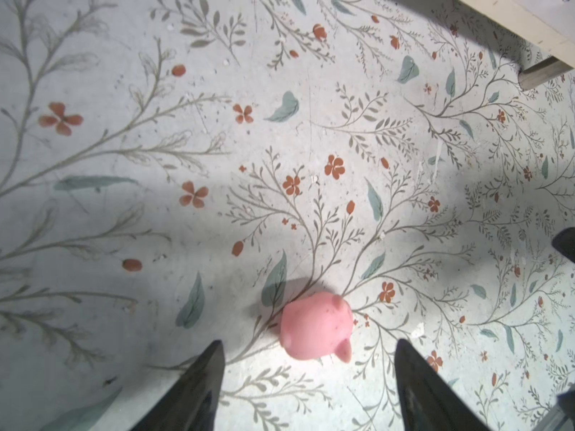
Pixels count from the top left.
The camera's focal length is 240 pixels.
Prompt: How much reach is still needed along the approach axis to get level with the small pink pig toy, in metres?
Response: Estimated 0.028 m.

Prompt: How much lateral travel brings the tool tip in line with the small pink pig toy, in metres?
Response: About 0.004 m right.

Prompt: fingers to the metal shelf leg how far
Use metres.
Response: Something like 0.396 m.

